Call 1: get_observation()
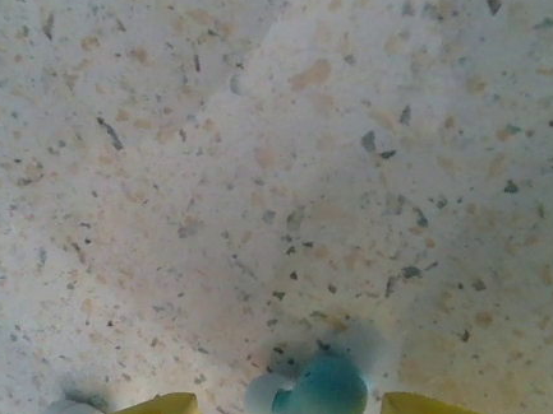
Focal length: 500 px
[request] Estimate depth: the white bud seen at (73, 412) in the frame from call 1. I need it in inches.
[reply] Around 5.3 inches.
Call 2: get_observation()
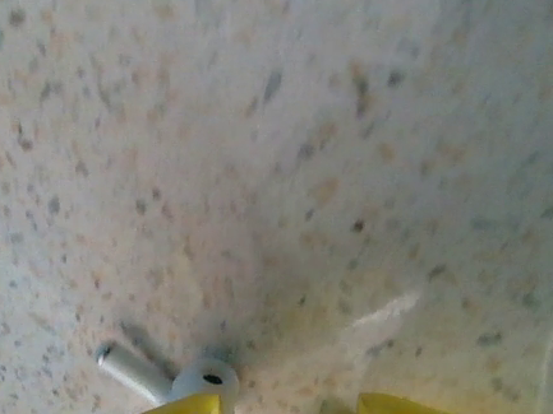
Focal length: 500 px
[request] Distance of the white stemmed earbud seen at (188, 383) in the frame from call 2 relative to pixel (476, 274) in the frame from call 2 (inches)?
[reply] I'd say 2.3 inches.
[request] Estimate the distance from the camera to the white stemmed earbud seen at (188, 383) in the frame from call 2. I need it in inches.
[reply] It's 3.8 inches away.
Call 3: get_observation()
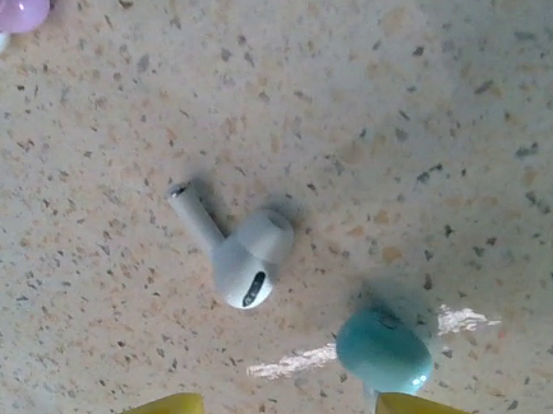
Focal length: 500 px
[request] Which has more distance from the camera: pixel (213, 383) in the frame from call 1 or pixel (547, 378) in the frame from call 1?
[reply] That would be pixel (213, 383) in the frame from call 1.
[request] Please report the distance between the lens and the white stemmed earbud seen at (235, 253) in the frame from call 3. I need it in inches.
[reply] 4.5 inches, roughly.
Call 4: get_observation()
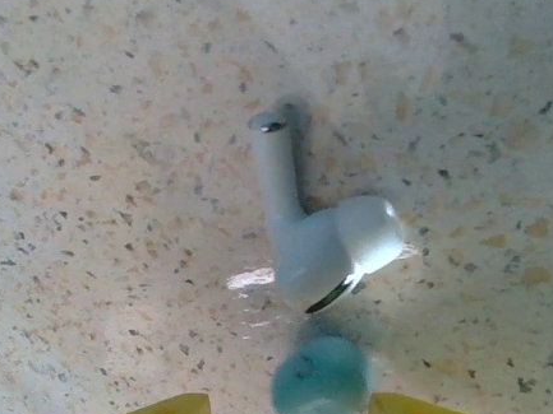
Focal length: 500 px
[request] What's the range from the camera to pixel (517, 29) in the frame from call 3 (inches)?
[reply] Pixel (517, 29) in the frame from call 3 sits about 3.3 inches away.
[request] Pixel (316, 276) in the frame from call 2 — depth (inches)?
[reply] I'd estimate 3.2 inches.
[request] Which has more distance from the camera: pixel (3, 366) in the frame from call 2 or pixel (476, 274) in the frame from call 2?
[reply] Pixel (3, 366) in the frame from call 2, it's more distant.
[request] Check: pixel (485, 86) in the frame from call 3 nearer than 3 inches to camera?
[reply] No.
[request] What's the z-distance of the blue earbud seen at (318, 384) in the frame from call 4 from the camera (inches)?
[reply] Looks like 3.6 inches.
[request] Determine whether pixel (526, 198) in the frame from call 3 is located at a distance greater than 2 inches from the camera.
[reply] Yes.
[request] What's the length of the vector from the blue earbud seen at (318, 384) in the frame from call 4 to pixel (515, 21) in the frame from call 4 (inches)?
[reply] Approximately 2.6 inches.
